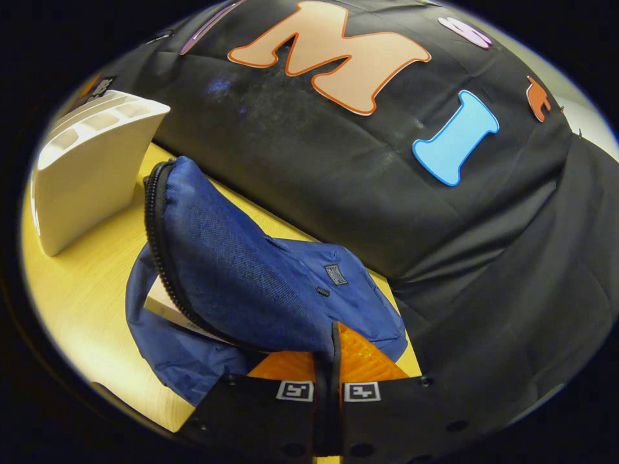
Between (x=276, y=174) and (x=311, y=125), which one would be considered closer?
(x=311, y=125)

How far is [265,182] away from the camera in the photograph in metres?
0.482

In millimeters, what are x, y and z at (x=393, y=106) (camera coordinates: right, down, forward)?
(173, -320, 352)

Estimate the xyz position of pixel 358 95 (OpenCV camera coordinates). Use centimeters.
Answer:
(9.5, -33.8, 34.7)

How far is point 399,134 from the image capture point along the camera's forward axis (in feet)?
1.269

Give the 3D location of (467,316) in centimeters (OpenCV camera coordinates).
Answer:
(59.3, 37.1, 55.6)

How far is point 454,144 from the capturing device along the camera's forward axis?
376 mm

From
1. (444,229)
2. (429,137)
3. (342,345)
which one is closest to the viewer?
(342,345)

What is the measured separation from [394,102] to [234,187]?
0.450 m

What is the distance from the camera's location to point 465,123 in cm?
33.8

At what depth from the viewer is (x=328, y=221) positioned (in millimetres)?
522

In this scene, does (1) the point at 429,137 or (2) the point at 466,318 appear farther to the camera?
(2) the point at 466,318

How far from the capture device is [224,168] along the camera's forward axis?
0.473 m

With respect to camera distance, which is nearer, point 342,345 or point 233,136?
point 342,345

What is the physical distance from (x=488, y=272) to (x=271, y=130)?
90.9cm

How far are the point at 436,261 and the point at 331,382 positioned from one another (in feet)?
2.097

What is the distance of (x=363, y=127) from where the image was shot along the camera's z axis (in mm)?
391

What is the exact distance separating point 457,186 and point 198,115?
720 mm

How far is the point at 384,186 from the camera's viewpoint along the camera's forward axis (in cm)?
45.8

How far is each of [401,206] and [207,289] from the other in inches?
19.39

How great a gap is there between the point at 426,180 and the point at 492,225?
0.350 m

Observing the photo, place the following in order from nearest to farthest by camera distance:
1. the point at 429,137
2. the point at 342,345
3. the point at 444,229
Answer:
the point at 342,345
the point at 429,137
the point at 444,229

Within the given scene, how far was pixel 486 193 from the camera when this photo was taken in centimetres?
43.4
